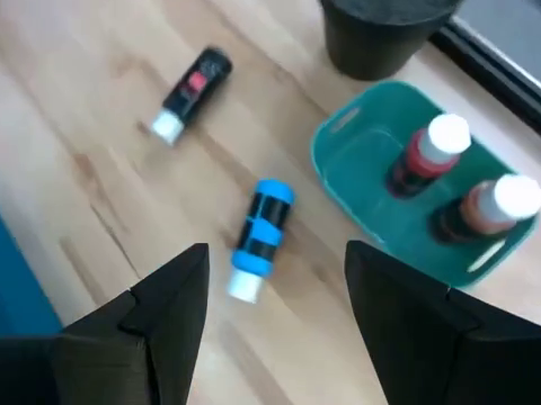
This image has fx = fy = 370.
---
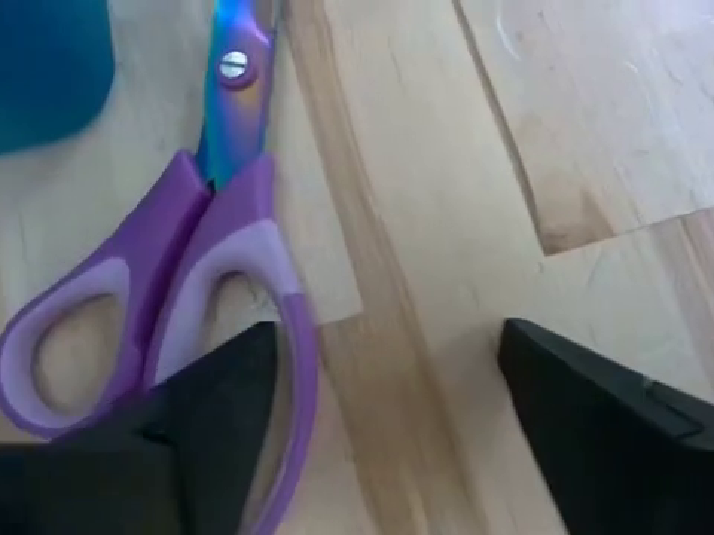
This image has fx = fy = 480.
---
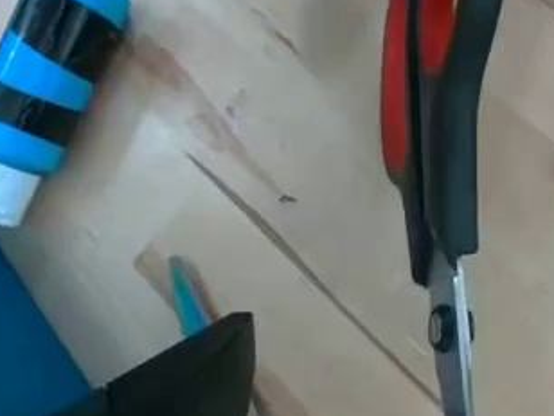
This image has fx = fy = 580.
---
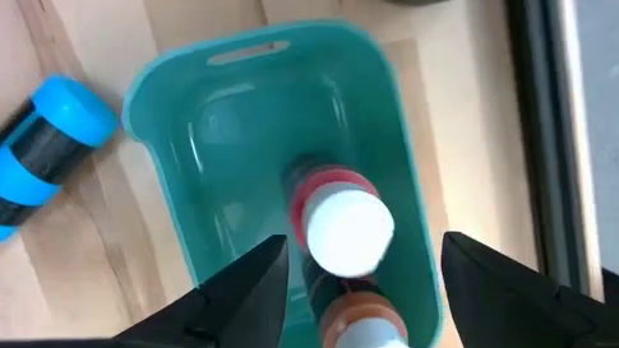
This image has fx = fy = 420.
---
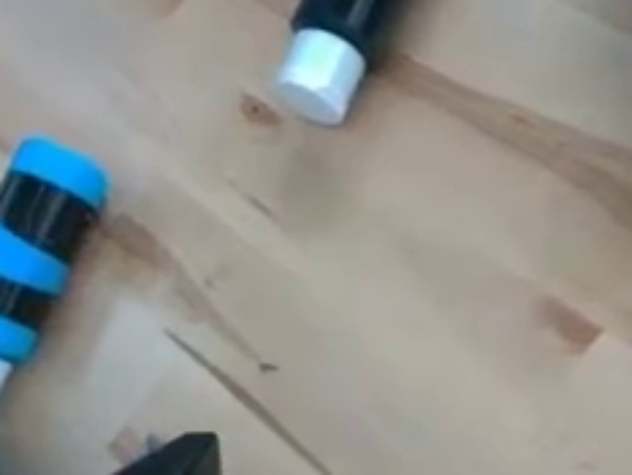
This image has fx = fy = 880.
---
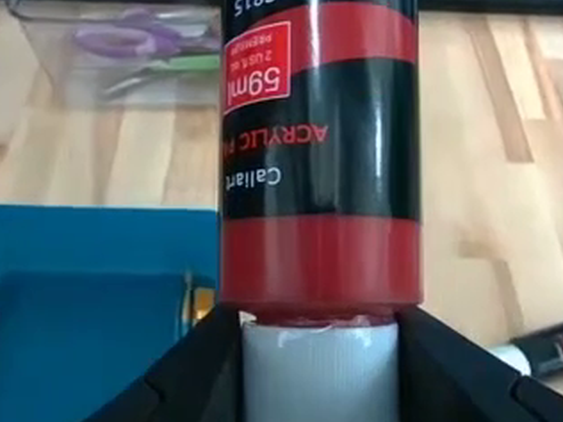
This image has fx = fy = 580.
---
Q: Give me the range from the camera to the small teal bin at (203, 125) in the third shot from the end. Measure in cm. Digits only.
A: 21.4
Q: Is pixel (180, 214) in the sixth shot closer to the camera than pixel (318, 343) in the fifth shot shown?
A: no
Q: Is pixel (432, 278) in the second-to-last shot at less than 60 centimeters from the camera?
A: yes
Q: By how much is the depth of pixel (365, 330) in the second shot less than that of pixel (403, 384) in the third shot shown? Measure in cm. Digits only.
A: 6.8
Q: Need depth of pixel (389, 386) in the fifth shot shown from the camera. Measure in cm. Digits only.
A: 27.5
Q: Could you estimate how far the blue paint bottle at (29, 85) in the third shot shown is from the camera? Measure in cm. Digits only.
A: 22.5
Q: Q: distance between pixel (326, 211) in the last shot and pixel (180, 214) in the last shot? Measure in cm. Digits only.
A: 29.3
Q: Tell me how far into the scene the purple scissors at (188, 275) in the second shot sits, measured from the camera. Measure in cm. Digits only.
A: 10.9
